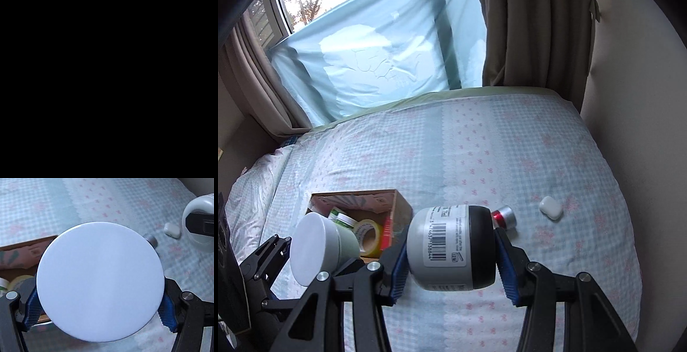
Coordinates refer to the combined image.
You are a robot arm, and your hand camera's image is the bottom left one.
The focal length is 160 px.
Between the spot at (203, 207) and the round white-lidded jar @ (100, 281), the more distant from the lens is the spot at (203, 207).
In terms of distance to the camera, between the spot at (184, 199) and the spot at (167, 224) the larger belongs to the spot at (184, 199).
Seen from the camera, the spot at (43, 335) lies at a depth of thirty-three centimetres.
